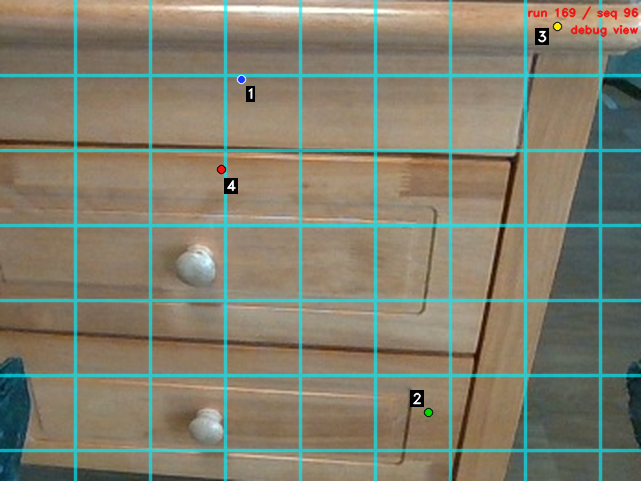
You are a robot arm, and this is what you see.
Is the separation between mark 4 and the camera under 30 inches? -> yep
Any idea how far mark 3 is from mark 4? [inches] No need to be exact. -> 8 inches
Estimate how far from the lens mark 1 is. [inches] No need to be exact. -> 16 inches
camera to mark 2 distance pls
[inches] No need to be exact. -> 21 inches
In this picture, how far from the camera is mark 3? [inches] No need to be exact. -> 15 inches
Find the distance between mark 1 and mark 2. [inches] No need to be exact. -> 11 inches
